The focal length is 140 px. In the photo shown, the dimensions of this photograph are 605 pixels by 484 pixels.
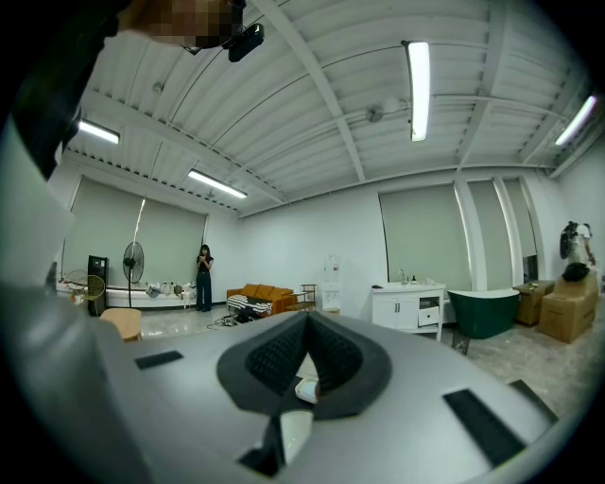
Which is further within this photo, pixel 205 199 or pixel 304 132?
pixel 205 199

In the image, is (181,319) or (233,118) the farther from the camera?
(181,319)

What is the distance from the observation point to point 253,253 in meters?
4.02

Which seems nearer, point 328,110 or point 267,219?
point 328,110

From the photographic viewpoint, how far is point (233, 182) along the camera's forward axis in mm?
2935

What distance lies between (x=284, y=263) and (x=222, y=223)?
243.8 centimetres

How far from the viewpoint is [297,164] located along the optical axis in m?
2.48

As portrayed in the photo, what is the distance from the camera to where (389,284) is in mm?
2200

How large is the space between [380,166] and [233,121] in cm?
260.8

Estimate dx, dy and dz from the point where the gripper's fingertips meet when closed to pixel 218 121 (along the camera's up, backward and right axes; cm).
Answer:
(167.7, -132.7, -117.0)

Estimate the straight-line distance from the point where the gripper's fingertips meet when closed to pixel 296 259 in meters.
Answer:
3.23

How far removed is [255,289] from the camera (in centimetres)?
347.8

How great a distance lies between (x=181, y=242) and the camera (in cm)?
319.1

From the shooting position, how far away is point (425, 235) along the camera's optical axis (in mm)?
2135

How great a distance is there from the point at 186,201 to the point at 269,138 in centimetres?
314.1

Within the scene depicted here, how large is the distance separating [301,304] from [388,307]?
1.57 meters

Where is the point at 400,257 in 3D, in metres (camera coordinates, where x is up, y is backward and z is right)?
(-0.314, -2.309, 1.729)

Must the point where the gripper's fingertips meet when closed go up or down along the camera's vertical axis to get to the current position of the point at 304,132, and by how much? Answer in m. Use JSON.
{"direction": "up", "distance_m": 1.507}

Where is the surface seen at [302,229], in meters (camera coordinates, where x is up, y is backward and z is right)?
(0.266, -3.385, -0.074)

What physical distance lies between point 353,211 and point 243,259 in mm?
3434

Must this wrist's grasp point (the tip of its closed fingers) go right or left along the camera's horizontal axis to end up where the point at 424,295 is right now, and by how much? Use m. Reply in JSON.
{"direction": "right", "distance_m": 1.686}

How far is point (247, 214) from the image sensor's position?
427.3 cm

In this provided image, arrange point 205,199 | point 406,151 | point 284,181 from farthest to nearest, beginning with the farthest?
1. point 205,199
2. point 284,181
3. point 406,151

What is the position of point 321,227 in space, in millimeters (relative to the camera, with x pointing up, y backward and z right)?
(289, -3139, 371)

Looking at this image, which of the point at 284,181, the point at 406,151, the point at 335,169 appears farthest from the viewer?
the point at 284,181

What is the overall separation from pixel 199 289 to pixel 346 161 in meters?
4.40

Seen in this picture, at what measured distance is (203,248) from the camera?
3287 millimetres
